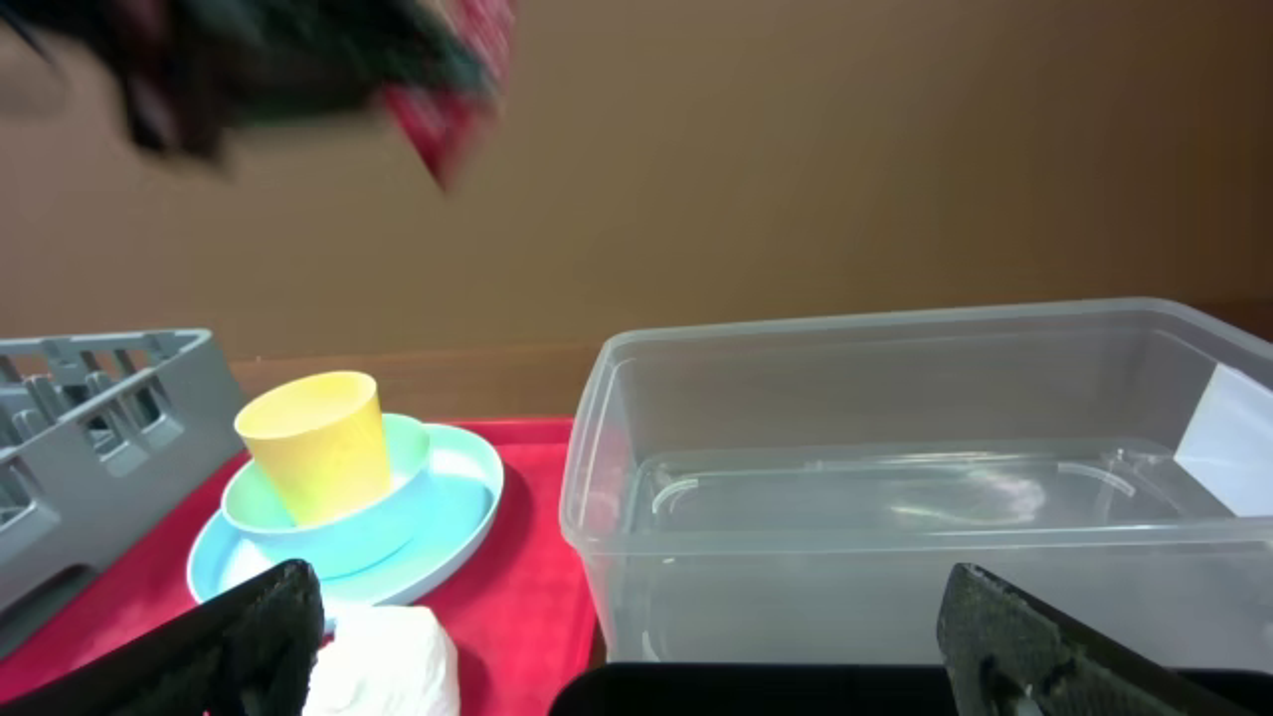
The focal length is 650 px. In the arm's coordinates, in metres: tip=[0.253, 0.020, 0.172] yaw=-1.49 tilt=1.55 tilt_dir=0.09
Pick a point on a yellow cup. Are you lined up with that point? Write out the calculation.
Yellow cup: pixel (311, 426)
Going straight down, the gripper lands: below the picture
Offset right in the picture: about -0.190 m
Offset up in the picture: about 0.231 m
Picture right, in the arm's axes = (cos(yaw), sin(yaw)) = (cos(-1.49), sin(-1.49)) = (0.081, -0.997)
Picture up, in the arm's axes = (-sin(yaw), cos(yaw)) = (0.997, 0.081)
Move = offset right * picture right + offset up * picture up = -0.190 * (0.081, -0.997) + 0.231 * (0.997, 0.081) = (0.215, 0.208) m
Goal = tip + move = (0.253, 0.020) + (0.215, 0.208) = (0.468, 0.228) m
Distance to move = sqrt(0.215^2 + 0.208^2) = 0.299 m
Lined up (within 0.02 m)? 0.299 >= 0.02, so no
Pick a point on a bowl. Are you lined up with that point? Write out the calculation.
Bowl: pixel (347, 543)
Going straight down, the gripper lands: below the picture
Offset right in the picture: about -0.167 m
Offset up in the picture: about 0.190 m
Picture right, in the arm's axes = (cos(yaw), sin(yaw)) = (cos(-1.49), sin(-1.49)) = (0.081, -0.997)
Picture up, in the arm's axes = (-sin(yaw), cos(yaw)) = (0.997, 0.081)
Move = offset right * picture right + offset up * picture up = -0.167 * (0.081, -0.997) + 0.190 * (0.997, 0.081) = (0.176, 0.182) m
Goal = tip + move = (0.253, 0.020) + (0.176, 0.182) = (0.429, 0.202) m
Distance to move = sqrt(0.176^2 + 0.182^2) = 0.253 m
Lined up (within 0.02 m)? 0.253 >= 0.02, so no
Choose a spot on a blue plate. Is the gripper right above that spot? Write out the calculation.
Blue plate: pixel (462, 490)
Going straight down, the gripper lands: below the picture
Offset right in the picture: about -0.127 m
Offset up in the picture: about 0.261 m
Picture right, in the arm's axes = (cos(yaw), sin(yaw)) = (cos(-1.49), sin(-1.49)) = (0.081, -0.997)
Picture up, in the arm's axes = (-sin(yaw), cos(yaw)) = (0.997, 0.081)
Move = offset right * picture right + offset up * picture up = -0.127 * (0.081, -0.997) + 0.261 * (0.997, 0.081) = (0.250, 0.148) m
Goal = tip + move = (0.253, 0.020) + (0.250, 0.148) = (0.503, 0.168) m
Distance to move = sqrt(0.250^2 + 0.148^2) = 0.291 m
Lined up (within 0.02 m)? 0.291 >= 0.02, so no
